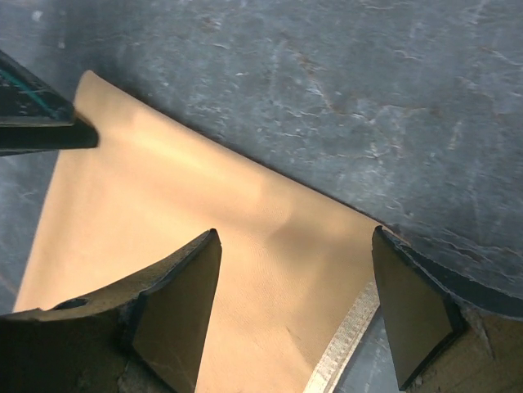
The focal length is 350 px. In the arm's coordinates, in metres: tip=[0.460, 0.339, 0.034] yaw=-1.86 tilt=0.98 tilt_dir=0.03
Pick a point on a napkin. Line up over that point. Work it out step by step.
Napkin: pixel (237, 270)
Spot straight below the gripper: (315, 233)
Error right in the picture: about -0.048 m
Error up in the picture: about -0.022 m
Picture right, in the arm's axes = (cos(yaw), sin(yaw)) = (cos(-1.86), sin(-1.86)) = (-0.285, -0.958)
Picture up, in the arm's axes = (-sin(yaw), cos(yaw)) = (0.958, -0.285)
Move = error right * picture right + error up * picture up = -0.048 * (-0.285, -0.958) + (-0.022) * (0.958, -0.285) = (-0.007, 0.052) m
Target = tip + move = (0.460, 0.339) + (-0.007, 0.052) = (0.453, 0.391) m
Length of the move = sqrt((-0.007)^2 + 0.052^2) = 0.052 m
Already lined up (within 0.02 m)? 0.052 >= 0.02, so no
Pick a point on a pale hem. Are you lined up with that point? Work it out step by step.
Pale hem: pixel (348, 336)
Spot straight below the gripper: (315, 233)
Error right in the picture: about 0.015 m
Error up in the picture: about -0.048 m
Picture right, in the arm's axes = (cos(yaw), sin(yaw)) = (cos(-1.86), sin(-1.86)) = (-0.285, -0.958)
Picture up, in the arm's axes = (-sin(yaw), cos(yaw)) = (0.958, -0.285)
Move = error right * picture right + error up * picture up = 0.015 * (-0.285, -0.958) + (-0.048) * (0.958, -0.285) = (-0.050, -0.001) m
Target = tip + move = (0.460, 0.339) + (-0.050, -0.001) = (0.410, 0.338) m
Length of the move = sqrt((-0.050)^2 + (-0.001)^2) = 0.050 m
Lined up (within 0.02 m)? 0.050 >= 0.02, so no
